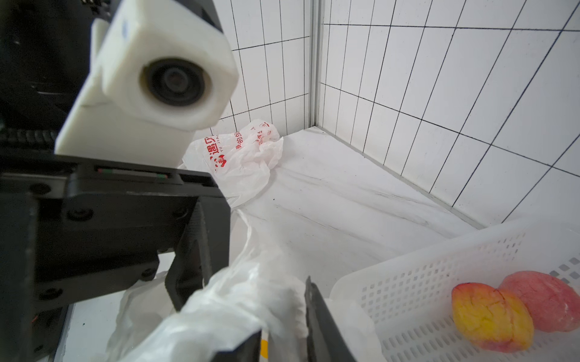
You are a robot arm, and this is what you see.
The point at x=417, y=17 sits 0.404 metres from the camera.
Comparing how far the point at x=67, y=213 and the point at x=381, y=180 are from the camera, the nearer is the point at x=67, y=213.
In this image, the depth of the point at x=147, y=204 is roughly 0.099 metres.
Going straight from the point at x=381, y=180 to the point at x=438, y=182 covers 0.116 metres.
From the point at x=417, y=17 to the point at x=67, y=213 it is 0.577 metres.
